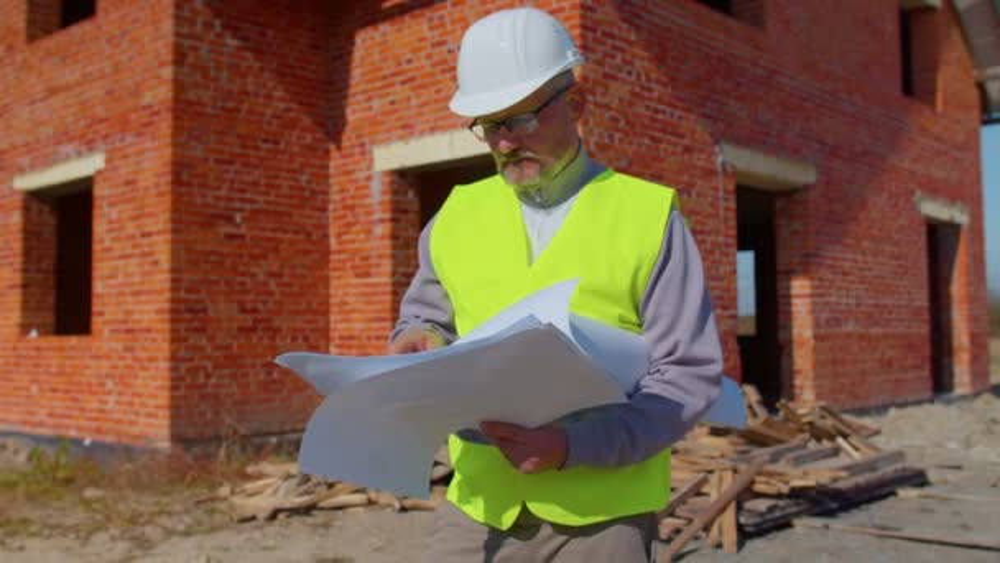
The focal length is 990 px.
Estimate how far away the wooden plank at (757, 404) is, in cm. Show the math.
Endpoints: (748, 383), (755, 425)
Real span ≈ 38.2 cm
Span in the image = √((755 − 748)² + (425 − 383)²) = 43 px
Distance from the camera = focal length × real span / span in the image = 990 × 38.2 / 43 = 879.5 cm
